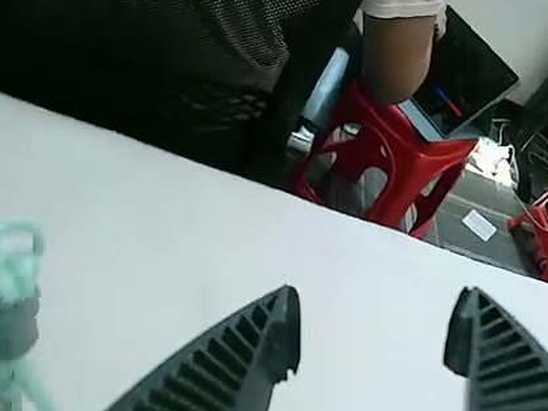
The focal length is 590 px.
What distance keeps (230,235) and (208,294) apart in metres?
0.056

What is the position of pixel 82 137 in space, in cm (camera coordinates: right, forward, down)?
(-13.4, 43.9, -4.8)

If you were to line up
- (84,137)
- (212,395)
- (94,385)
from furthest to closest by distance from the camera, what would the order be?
1. (84,137)
2. (94,385)
3. (212,395)

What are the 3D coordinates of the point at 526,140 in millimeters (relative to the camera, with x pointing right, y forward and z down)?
(912, 2064, -238)

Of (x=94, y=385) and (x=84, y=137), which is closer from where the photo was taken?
(x=94, y=385)

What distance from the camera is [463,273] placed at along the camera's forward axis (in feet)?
1.616

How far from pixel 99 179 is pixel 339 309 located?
0.188 metres

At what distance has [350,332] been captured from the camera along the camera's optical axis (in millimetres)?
402

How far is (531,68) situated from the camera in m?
2.104

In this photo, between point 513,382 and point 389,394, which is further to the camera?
point 389,394

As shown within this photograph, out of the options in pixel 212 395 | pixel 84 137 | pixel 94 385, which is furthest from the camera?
pixel 84 137

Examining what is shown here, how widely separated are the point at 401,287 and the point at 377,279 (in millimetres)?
21

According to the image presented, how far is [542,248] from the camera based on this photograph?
1.641 m

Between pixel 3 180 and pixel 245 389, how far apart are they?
33.2 cm

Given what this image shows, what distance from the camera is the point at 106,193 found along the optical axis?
0.411 metres

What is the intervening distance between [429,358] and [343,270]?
0.296 feet

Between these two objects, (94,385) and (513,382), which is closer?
(513,382)

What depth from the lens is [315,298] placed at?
0.413 metres

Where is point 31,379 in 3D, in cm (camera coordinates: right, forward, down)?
(-12.2, 31.1, 8.8)

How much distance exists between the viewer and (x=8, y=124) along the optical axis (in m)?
0.423

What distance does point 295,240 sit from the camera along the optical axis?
44.4cm

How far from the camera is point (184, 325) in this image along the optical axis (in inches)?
14.21

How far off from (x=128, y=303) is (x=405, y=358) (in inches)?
7.51
